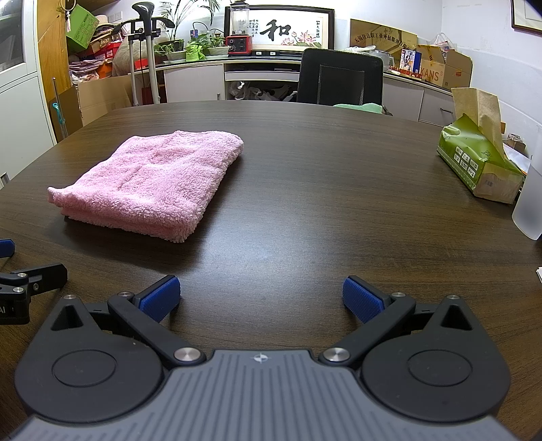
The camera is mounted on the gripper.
What distance is the spot at pixel (348, 298) from the camera at? Give it in inches. Digits only. 5.4
Estimate depth: the spot at pixel (210, 284). Give it in inches. Digits only. 6.3
What is the distance between the camera and the spot at pixel (373, 180)? Give it in inches. Digits only. 10.7
Say whether the spot at pixel (318, 45) sits closer to the lens than the spot at pixel (465, 250) does. Write 1 for yes and 0 for no. 0
As seen in the photo, which lies farther from the camera: the spot at pixel (306, 314) or the spot at pixel (294, 394)? spot at pixel (306, 314)
Estimate the distance that separates the spot at pixel (373, 180) and the spot at pixel (210, 284). Give it in inches. Digits only. 8.5
